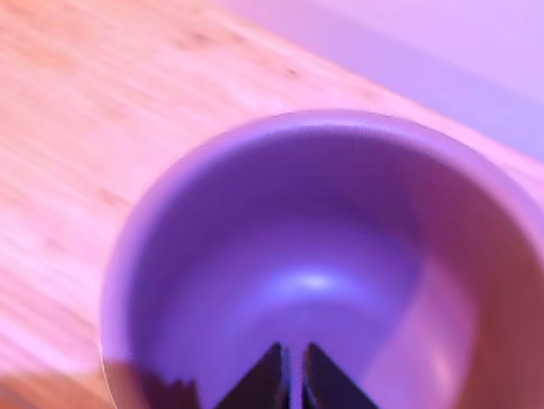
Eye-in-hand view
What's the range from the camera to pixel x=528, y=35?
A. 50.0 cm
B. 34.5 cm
A
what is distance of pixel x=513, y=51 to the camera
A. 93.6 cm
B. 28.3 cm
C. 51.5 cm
C
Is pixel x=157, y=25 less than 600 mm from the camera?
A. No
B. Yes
B
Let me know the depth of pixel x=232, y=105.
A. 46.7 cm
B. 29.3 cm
A
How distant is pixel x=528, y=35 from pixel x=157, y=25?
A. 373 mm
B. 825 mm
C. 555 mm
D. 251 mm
D
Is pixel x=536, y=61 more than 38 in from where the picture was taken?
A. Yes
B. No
B
